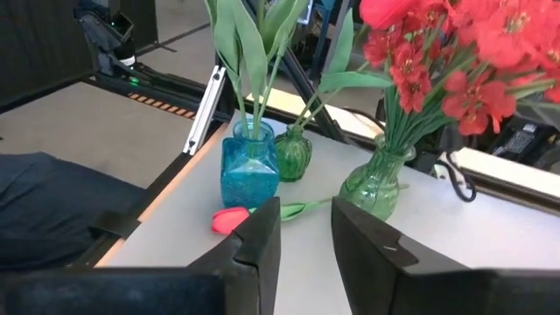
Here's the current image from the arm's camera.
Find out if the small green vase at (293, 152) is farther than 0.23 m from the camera yes
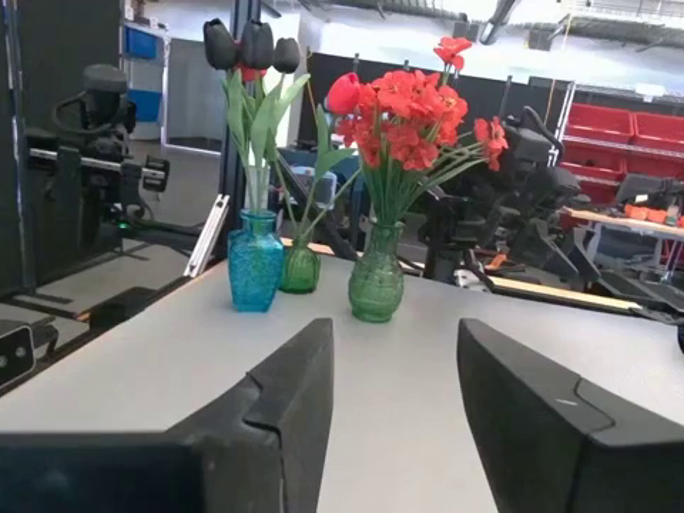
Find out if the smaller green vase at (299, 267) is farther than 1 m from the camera no
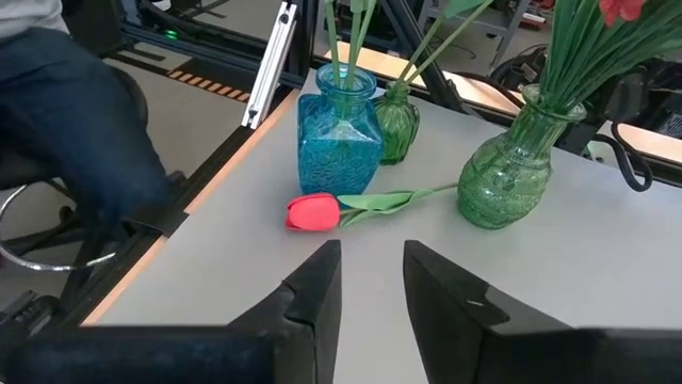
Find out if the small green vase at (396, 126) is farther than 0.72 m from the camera no
